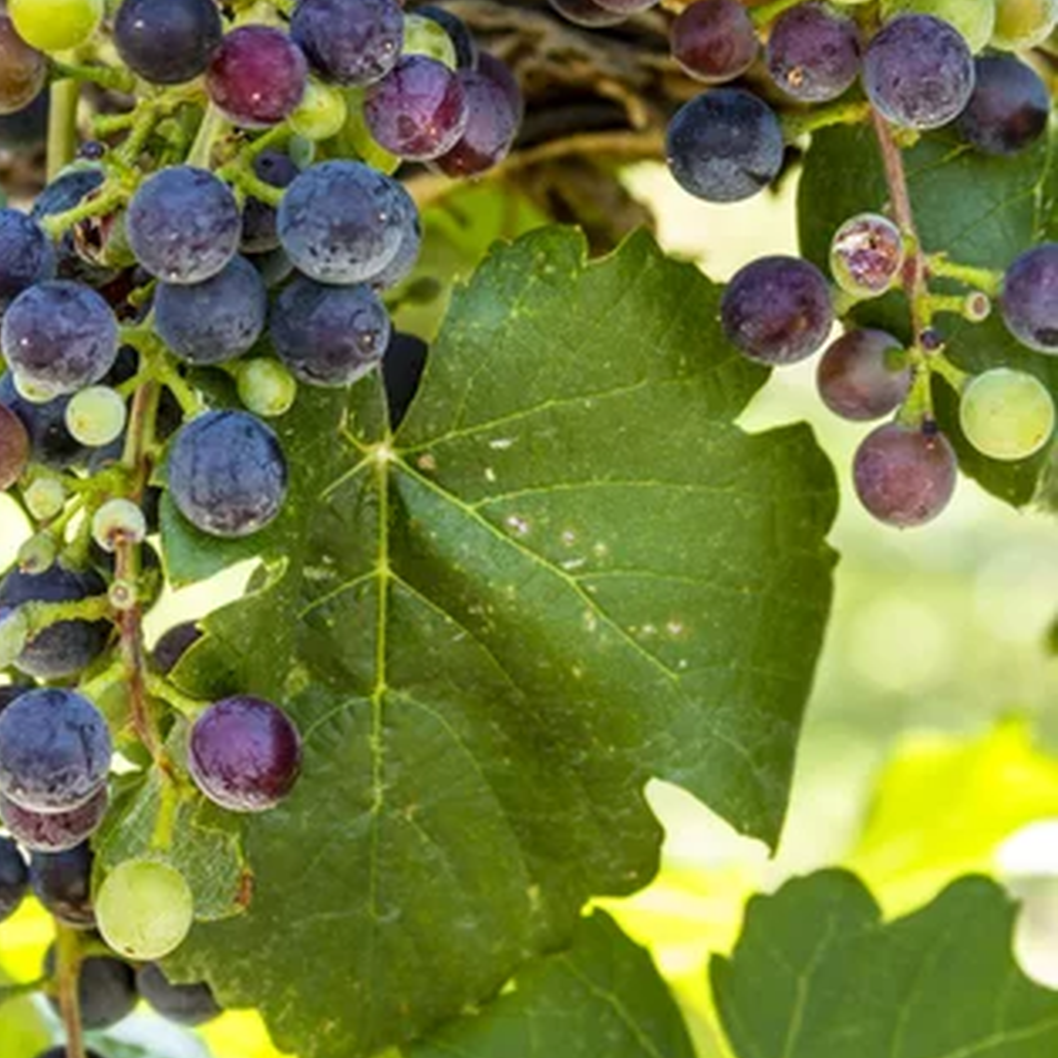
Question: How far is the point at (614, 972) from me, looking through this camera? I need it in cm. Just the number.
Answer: 52.3

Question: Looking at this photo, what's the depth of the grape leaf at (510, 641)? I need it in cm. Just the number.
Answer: 47.8

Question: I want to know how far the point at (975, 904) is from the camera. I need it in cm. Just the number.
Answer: 52.6

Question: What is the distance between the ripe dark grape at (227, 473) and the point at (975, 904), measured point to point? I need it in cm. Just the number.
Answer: 17.9

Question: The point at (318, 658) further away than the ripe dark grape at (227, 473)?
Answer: yes

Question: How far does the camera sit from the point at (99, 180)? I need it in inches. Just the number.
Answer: 16.2

